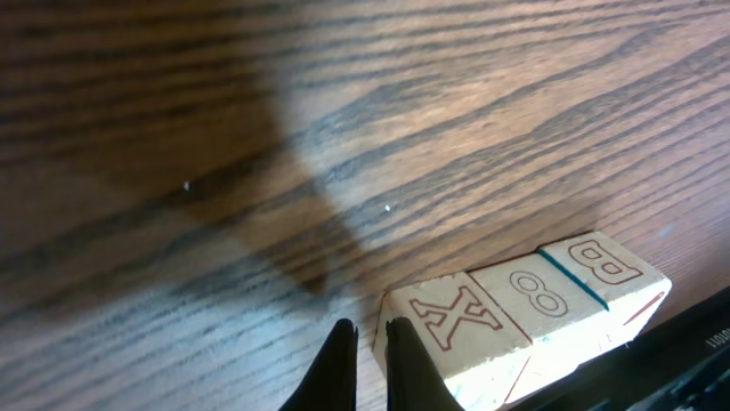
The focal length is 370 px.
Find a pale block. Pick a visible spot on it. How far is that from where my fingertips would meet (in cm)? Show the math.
Where the fingertips would meet: at (362, 337), depth ≈ 9.5 cm
Pale block: at (475, 341), depth ≈ 9.4 cm
Forward = object depth - fingertip depth = 9.4 - 9.5 = -0.1 cm
Right of the fingertips ≈ 2.9 cm
Down from the fingertips ≈ 0.1 cm
Distance = sqrt(forward^2 + right^2 + down^2) = sqrt((-0.1)^2 + 2.9^2 + 0.1^2) = 2.9 cm
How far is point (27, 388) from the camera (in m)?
0.08
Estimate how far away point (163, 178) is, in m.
0.06
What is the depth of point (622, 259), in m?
0.12
